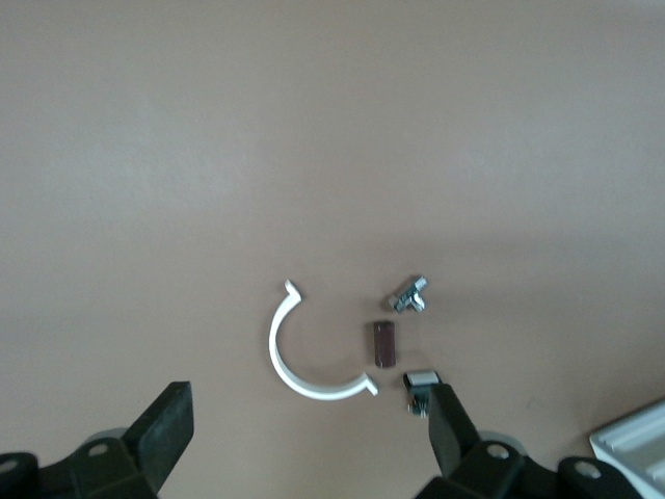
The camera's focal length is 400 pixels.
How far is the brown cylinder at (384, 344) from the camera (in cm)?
56.5
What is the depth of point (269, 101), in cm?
52.3
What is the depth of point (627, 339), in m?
0.611
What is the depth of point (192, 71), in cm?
51.0
